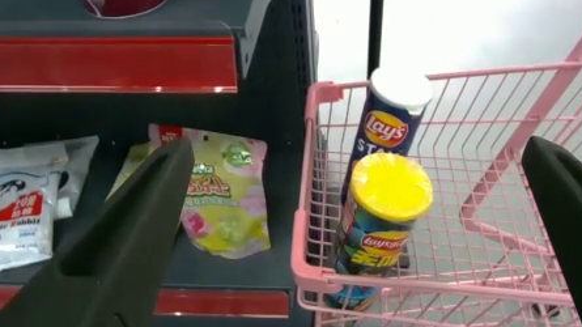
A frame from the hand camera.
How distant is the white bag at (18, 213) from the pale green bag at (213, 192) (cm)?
34.8
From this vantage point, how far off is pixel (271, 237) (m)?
0.683
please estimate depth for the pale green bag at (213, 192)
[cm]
59.7
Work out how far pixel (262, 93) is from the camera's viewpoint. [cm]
73.1
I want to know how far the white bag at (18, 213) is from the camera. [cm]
71.1
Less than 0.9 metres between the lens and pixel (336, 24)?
No
